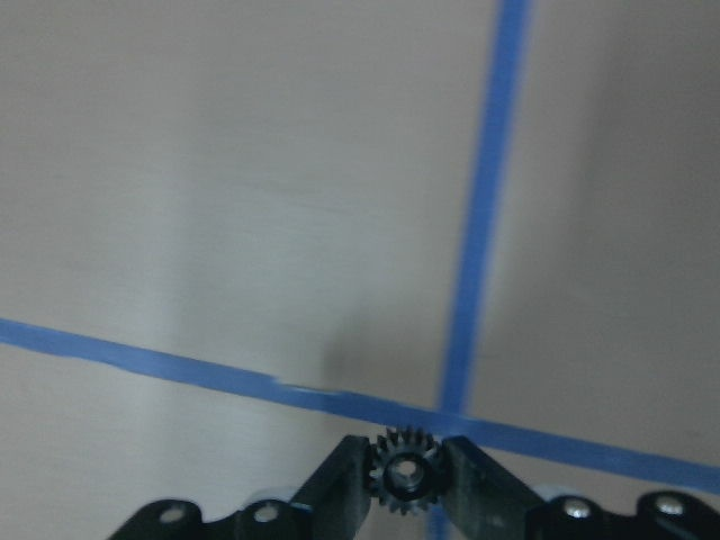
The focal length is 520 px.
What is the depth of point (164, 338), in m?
0.195
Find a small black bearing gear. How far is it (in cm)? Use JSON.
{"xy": [406, 475], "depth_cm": 13.7}
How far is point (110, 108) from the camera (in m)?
0.185
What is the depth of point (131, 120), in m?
0.185
